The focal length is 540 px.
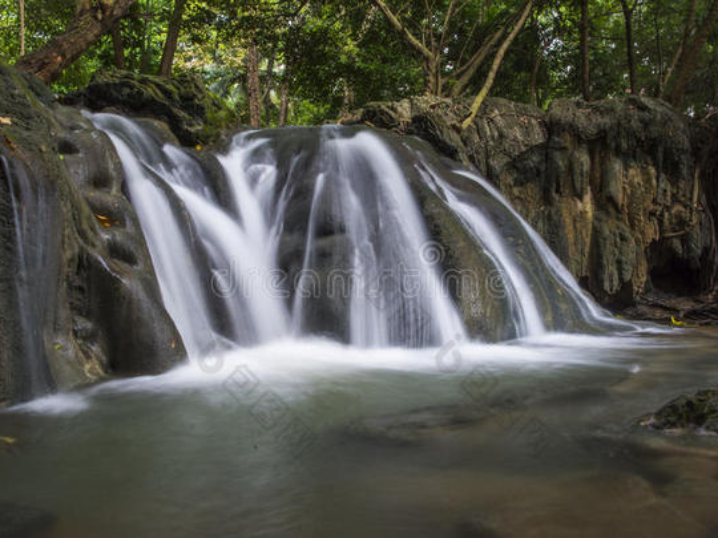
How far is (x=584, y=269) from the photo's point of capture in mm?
9364

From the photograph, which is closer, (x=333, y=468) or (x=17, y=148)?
(x=333, y=468)

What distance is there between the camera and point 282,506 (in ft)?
6.12

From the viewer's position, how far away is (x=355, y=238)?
577cm

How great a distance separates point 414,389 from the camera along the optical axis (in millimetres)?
3536

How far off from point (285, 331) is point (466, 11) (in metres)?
12.6

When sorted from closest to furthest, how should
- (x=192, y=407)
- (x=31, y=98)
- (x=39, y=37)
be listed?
(x=192, y=407), (x=31, y=98), (x=39, y=37)

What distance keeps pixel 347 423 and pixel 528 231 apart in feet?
18.0

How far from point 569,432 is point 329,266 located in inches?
132

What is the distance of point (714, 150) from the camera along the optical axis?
10143mm

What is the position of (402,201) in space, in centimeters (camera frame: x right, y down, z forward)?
(50, -78, 624)

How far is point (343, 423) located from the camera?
2.81 meters

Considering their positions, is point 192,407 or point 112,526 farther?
point 192,407

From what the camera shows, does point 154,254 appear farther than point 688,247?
No

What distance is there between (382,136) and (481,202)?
1.61m

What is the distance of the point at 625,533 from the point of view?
4.97 feet

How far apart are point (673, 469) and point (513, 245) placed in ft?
16.3

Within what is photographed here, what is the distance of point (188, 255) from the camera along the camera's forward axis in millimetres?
5008

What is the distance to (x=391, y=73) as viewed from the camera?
1475cm

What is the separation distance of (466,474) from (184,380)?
2247 mm

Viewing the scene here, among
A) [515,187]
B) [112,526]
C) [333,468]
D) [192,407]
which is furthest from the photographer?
[515,187]

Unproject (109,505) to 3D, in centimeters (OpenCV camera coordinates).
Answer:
(-85, 81, 187)

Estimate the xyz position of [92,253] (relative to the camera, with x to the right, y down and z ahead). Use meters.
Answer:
(-1.86, -0.11, 3.82)
